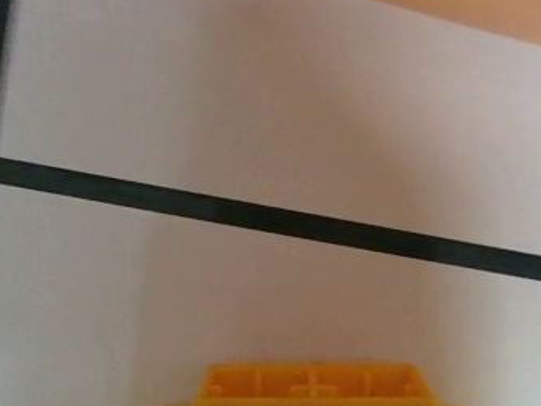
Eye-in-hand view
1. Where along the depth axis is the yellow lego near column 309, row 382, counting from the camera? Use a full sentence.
From where the picture was taken, the yellow lego near column 309, row 382 is about 86 millimeters away.
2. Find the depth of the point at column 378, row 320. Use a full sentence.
The range from the camera to the point at column 378, row 320 is 98 millimeters.
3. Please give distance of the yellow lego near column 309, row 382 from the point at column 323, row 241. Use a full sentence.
The segment joining the yellow lego near column 309, row 382 and the point at column 323, row 241 has a length of 22 millimeters.
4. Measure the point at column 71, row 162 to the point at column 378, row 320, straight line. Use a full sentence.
Measured point to point, the point at column 71, row 162 and the point at column 378, row 320 are 53 millimeters apart.
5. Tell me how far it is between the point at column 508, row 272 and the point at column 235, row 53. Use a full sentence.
The real-world distance between the point at column 508, row 272 and the point at column 235, row 53 is approximately 54 millimeters.
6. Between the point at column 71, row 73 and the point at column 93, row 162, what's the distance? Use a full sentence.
The point at column 93, row 162 lies at a distance from the point at column 71, row 73 of about 14 millimeters.
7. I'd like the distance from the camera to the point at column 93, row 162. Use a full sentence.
The point at column 93, row 162 has a depth from the camera of 97 millimeters.
